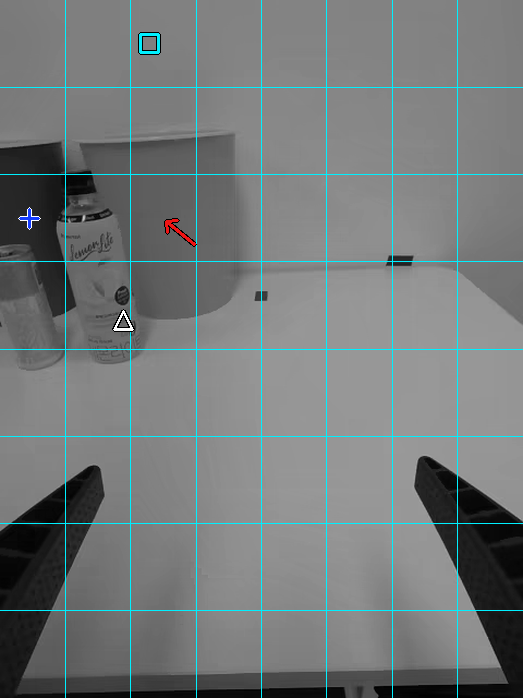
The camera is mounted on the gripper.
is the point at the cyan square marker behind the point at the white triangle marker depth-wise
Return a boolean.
true
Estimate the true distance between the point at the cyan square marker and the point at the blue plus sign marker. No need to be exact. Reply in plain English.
They're about 29 centimeters apart.
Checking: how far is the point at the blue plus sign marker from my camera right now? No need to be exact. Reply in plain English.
54 centimeters, roughly.
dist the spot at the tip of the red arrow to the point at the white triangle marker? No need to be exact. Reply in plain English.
~14 centimeters
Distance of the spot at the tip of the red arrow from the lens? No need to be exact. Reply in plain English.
I'd estimate 52 centimeters.
